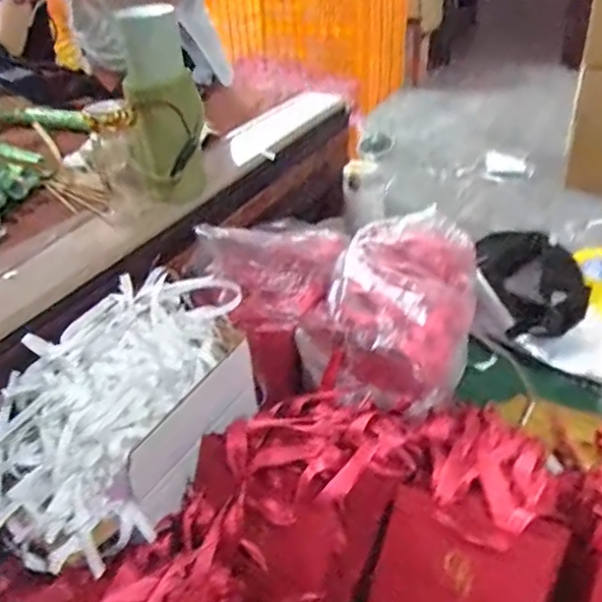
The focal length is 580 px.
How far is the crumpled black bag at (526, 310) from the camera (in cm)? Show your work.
Opposite edges: (483, 278), (584, 278)
True size ≈ 15.2 cm
Size in pixels = 584 - 483 = 101 px
Distance from the camera = focal length × true size / size in pixels = 580 × 15.2 / 101 = 87.3 cm
